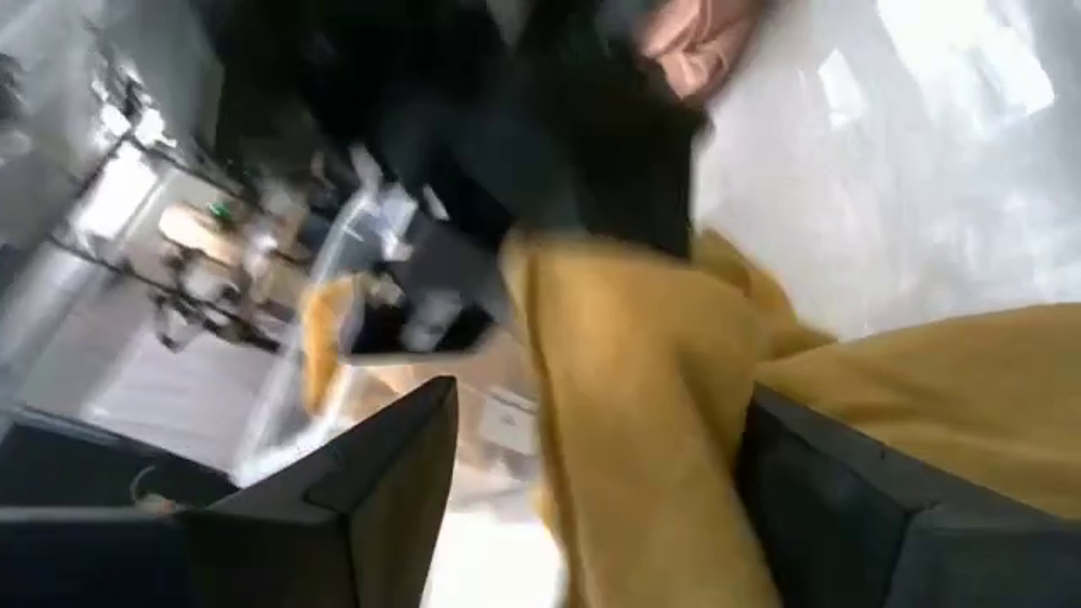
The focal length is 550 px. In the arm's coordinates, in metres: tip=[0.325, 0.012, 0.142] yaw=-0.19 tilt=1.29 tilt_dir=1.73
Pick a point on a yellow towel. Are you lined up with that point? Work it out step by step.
Yellow towel: at (642, 389)
Going straight down, the gripper lands at: (923, 572)
Offset right in the image: about 0.018 m, after correcting for the viewing angle (in raw pixels, the point is left of the landing spot)
Offset up in the image: about -0.009 m, after correcting for the viewing angle (in raw pixels, the point is above the landing spot)
Image right, in the arm's axes = (cos(yaw), sin(yaw)) = (cos(-0.19), sin(-0.19)) = (0.982, -0.189)
Image up, in the arm's axes = (-sin(yaw), cos(yaw)) = (0.189, 0.982)
Move = offset right * image right + offset up * image up = 0.018 * (0.982, -0.189) + (-0.009) * (0.189, 0.982) = (0.016, -0.012) m
Goal = tip + move = (0.325, 0.012) + (0.016, -0.012) = (0.341, 0.000) m
Length of the move = sqrt(0.016^2 + (-0.012)^2) = 0.02000 m
Lined up (within 0.02 m)? 0.02000 >= 0.02, so no
